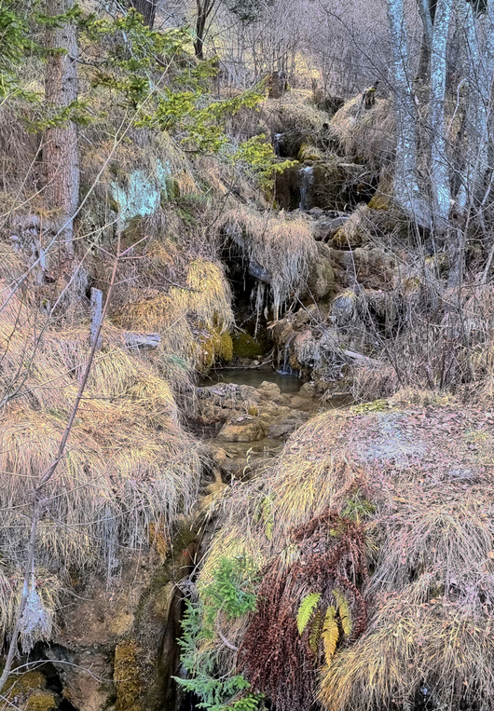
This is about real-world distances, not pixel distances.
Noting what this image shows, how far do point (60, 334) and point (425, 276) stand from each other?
2970 mm

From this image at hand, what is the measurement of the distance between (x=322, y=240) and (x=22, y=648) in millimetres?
6521

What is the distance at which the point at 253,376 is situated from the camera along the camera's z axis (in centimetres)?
699

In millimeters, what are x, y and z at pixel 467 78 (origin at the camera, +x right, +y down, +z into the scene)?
(1720, -2161, 4856)

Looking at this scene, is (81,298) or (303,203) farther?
(303,203)

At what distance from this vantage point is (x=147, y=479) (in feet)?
13.3

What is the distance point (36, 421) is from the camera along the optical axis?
4.07 metres

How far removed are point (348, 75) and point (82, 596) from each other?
11784 mm

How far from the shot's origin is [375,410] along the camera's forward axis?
4.40 metres

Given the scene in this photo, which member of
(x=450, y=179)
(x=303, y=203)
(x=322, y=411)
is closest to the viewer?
(x=322, y=411)

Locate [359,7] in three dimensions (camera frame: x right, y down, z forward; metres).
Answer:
(2.42, -7.51, 13.40)

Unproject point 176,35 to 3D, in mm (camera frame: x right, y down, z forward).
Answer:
(-533, -2405, 4615)

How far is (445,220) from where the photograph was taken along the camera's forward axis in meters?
5.52

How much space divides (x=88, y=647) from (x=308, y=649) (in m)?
1.44

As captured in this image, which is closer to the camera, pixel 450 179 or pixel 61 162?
pixel 61 162

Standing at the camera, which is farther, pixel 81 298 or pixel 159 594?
pixel 81 298

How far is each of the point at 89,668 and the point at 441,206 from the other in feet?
17.4

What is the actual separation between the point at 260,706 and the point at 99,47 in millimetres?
6893

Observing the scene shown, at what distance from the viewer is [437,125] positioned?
6.15 metres

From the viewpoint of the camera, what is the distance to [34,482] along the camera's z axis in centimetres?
365

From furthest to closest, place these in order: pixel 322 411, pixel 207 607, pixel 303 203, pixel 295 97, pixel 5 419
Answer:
pixel 295 97 > pixel 303 203 > pixel 322 411 > pixel 5 419 > pixel 207 607

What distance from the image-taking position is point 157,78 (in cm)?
711

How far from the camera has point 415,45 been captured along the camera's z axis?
10.7 m
